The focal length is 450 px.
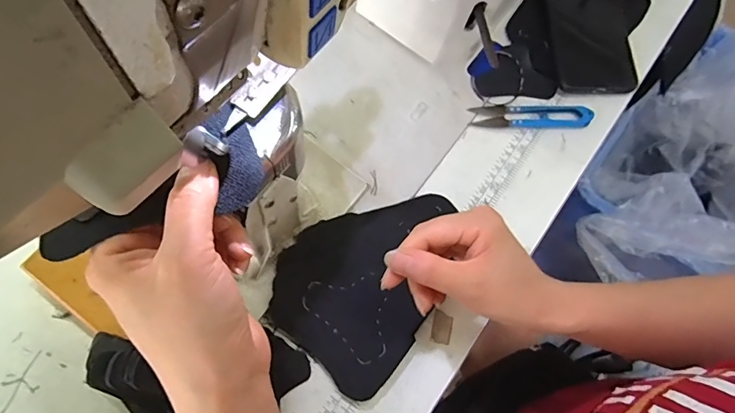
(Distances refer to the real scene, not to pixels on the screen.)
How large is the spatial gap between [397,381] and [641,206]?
42.1cm

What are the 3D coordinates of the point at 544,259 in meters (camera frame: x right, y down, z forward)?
(0.278, 0.085, 0.718)

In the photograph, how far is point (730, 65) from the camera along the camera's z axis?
69.1 cm

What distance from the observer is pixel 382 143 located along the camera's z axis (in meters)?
0.441

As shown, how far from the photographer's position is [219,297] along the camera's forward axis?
189mm

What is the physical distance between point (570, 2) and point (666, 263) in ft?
1.119

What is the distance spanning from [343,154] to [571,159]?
0.727 ft

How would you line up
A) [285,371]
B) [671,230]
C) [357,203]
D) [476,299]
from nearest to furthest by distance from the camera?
[476,299] → [285,371] → [357,203] → [671,230]

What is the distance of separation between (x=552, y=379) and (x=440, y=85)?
32.2cm

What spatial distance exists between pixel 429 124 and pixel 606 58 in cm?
20.4

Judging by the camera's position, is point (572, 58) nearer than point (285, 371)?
No

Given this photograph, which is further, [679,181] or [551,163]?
[679,181]

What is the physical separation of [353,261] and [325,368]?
9.2cm

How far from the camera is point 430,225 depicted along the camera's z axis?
11.88 inches

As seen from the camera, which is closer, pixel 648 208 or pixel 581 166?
pixel 581 166

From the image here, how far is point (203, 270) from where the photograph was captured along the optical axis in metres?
0.186

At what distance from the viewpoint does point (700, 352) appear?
0.329m

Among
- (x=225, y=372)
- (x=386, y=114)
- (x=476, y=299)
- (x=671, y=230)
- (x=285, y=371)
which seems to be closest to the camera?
(x=225, y=372)

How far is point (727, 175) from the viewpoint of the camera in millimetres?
741

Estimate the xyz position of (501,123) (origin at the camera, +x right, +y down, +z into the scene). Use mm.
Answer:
(133, -83, 458)

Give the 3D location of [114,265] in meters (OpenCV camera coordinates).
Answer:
(-0.113, 0.027, 0.193)

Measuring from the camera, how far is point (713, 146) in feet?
2.447

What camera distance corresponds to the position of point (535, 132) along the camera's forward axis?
0.454 metres
